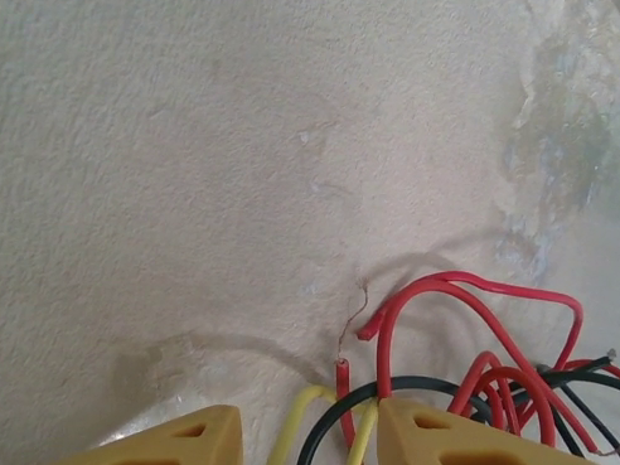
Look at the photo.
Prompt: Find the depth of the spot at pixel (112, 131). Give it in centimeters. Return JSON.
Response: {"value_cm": 8.3}

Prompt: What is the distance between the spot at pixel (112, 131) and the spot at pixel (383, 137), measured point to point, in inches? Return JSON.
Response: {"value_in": 2.6}

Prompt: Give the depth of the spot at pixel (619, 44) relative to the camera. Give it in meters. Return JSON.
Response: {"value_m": 0.198}

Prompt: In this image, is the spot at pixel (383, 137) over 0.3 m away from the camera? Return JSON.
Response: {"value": false}

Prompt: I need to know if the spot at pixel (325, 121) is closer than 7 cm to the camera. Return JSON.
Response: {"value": false}

